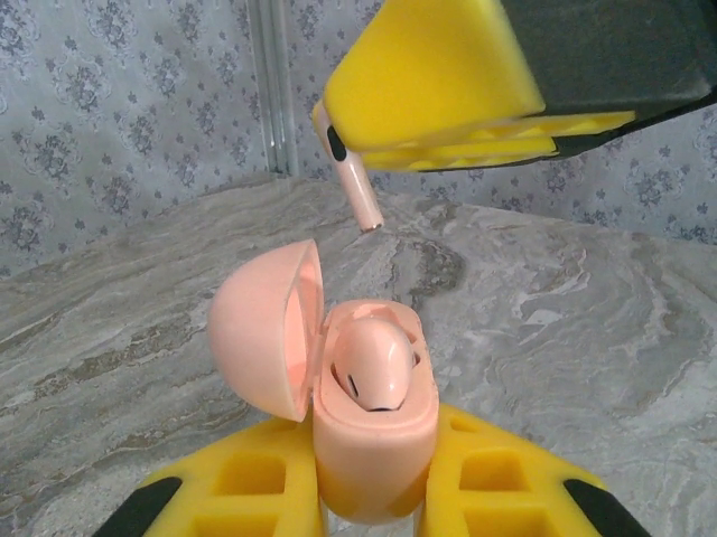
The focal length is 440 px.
depth to point (267, 365) ... 6.1 cm
point (505, 463) z distance from camera ... 6.8 cm
range point (334, 461) to point (545, 398) ... 27.1 cm
point (110, 190) farther than point (334, 461) by ... 49.3 cm
point (123, 483) distance from viewpoint ... 24.7 cm
lens-to-point (450, 284) distance ... 42.6 cm
lens-to-point (545, 398) distance ... 29.7 cm
point (450, 284) distance from point (267, 365) ... 37.8 cm
